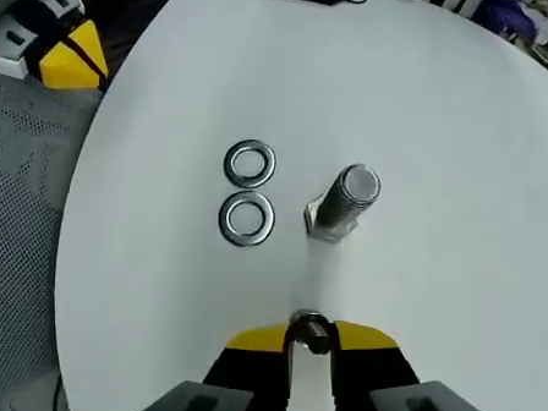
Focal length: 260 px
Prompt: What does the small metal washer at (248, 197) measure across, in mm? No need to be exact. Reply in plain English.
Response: Somewhere near 36 mm.

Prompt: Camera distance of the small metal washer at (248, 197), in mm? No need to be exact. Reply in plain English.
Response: Around 166 mm.

